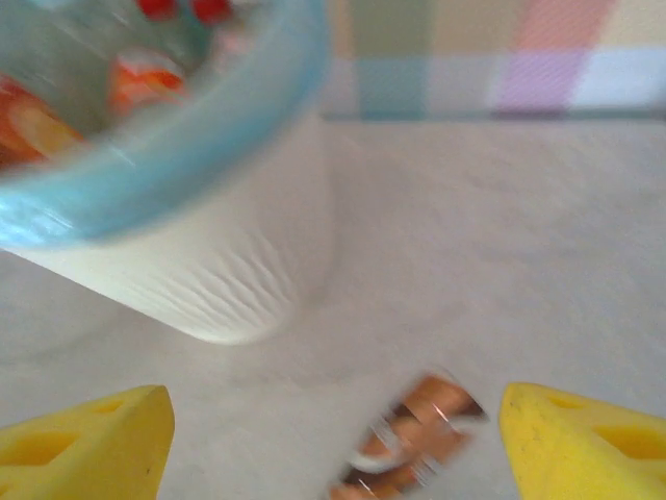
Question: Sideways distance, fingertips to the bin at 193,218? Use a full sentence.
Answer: With respect to the gripper tips, the lateral displacement of the bin at 193,218 is 2.9 in to the left.

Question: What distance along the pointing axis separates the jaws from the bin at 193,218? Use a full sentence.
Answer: Ignoring sideways offset, the bin at 193,218 is ahead of the fingertips along the approach axis by 5.2 in.

